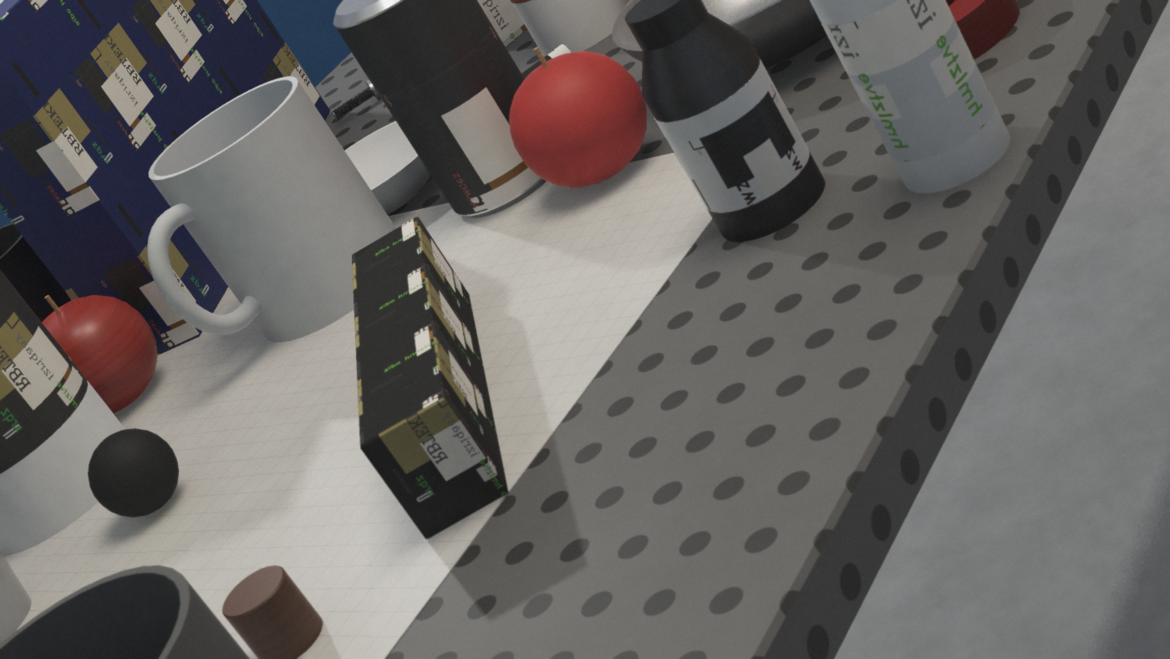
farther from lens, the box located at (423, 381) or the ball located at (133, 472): The ball
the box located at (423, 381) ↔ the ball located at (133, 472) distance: 0.197 m
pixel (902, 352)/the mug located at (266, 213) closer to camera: Pixel (902, 352)
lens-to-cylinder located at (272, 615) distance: 0.636 m
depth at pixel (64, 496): 0.857 m
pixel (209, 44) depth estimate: 1.118 m
